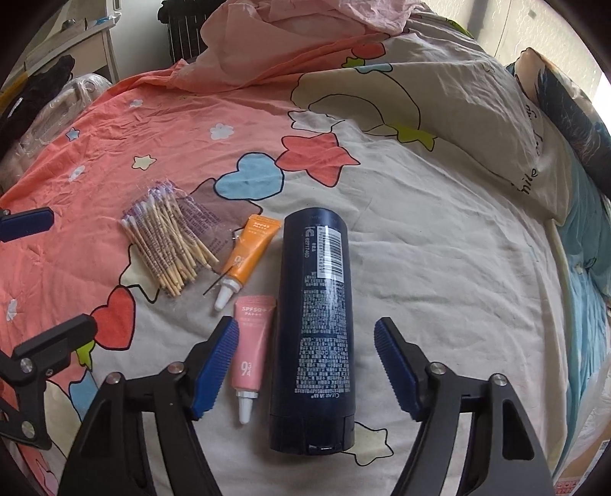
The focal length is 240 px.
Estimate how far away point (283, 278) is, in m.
0.127
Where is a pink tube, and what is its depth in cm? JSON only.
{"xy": [253, 310], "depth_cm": 13.0}
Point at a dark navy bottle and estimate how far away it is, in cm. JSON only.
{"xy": [312, 383], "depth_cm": 9.2}
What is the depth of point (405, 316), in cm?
13.8
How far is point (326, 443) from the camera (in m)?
0.079
